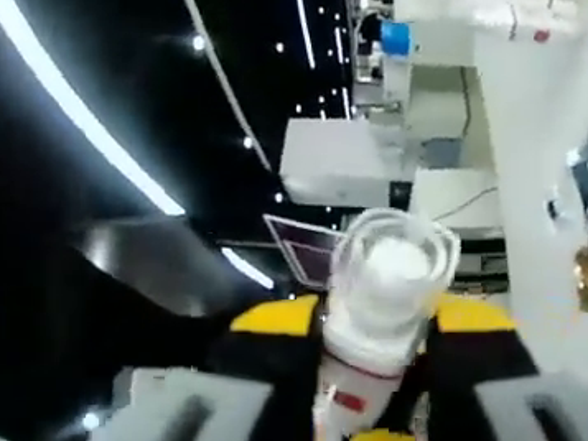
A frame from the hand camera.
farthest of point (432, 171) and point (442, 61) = point (442, 61)
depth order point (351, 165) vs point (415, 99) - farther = point (351, 165)
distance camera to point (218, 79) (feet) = 11.5
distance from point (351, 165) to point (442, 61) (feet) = 7.2
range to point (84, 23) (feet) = 6.0
